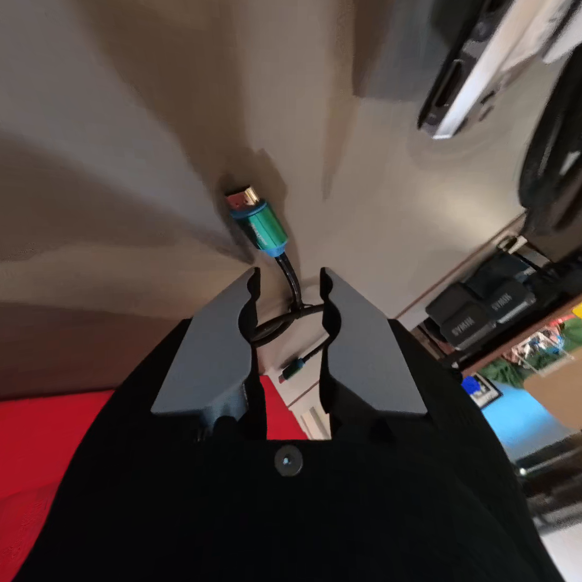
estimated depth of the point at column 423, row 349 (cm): 8
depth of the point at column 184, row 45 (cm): 7
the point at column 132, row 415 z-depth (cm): 6
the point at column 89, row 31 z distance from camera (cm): 6
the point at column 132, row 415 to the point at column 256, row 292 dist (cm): 7
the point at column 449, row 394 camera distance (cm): 7
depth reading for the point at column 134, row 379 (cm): 7
